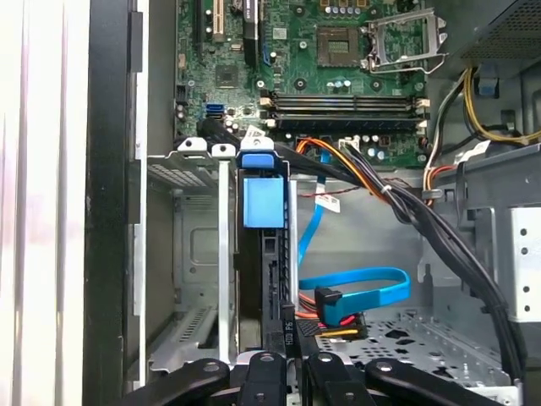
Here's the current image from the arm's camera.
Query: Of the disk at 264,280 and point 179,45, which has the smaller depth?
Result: The disk at 264,280.
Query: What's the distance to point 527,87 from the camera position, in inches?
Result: 13.4 in.
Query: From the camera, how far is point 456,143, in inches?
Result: 13.3 in.
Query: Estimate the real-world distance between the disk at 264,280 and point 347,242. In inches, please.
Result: 7.0 in.
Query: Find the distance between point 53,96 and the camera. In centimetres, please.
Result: 33.5 cm.
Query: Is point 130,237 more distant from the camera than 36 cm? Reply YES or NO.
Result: NO.
